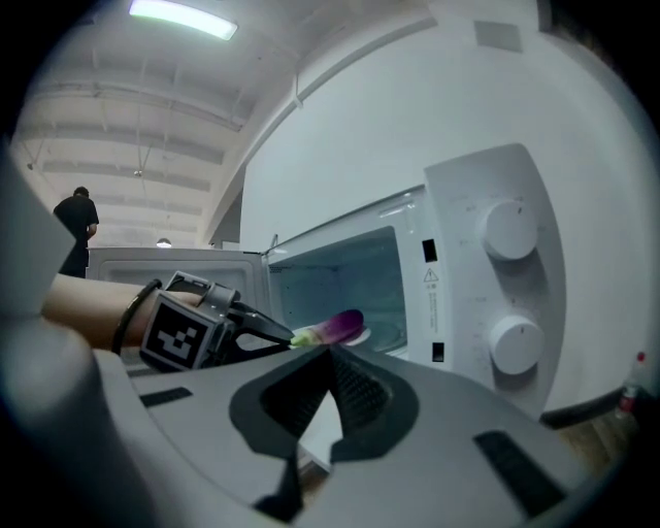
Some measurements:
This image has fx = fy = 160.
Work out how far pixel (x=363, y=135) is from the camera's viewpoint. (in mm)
Pixel (x=363, y=135) sits about 571 mm away.
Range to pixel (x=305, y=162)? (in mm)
The depth is 815 mm.
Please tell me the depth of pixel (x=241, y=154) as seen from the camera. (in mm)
1642 mm from the camera.
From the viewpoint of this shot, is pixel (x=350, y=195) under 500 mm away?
No.
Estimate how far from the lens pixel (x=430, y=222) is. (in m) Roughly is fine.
Approximately 0.13 m.
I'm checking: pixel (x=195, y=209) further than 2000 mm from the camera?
Yes.
